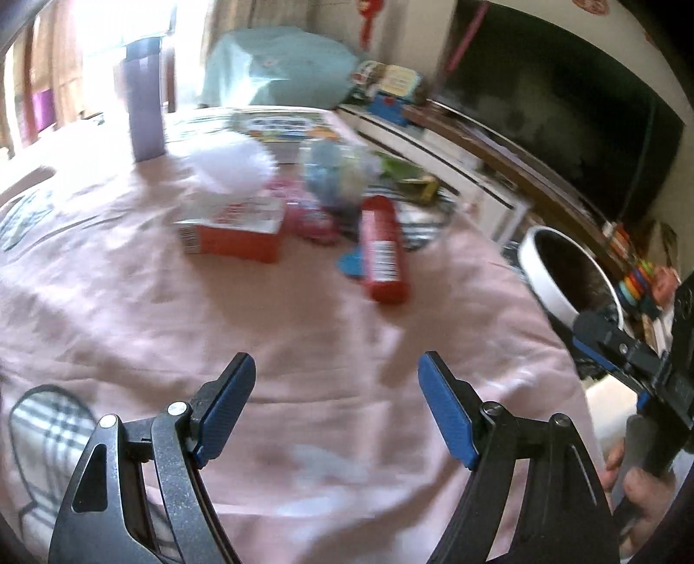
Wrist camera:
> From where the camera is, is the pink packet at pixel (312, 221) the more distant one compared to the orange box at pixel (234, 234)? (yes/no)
Yes.
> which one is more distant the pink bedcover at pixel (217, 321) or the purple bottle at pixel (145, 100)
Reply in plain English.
Of the pink bedcover at pixel (217, 321) and the purple bottle at pixel (145, 100), the one with the larger depth is the purple bottle.
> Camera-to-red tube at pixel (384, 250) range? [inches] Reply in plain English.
The red tube at pixel (384, 250) appears at a camera distance of 7.5 inches.
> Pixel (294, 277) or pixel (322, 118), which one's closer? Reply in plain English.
Comparing pixel (322, 118) and pixel (294, 277), the smaller distance from the camera belongs to pixel (294, 277).
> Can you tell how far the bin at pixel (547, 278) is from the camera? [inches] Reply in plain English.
Looking through the camera, the bin at pixel (547, 278) is about 9.1 inches away.
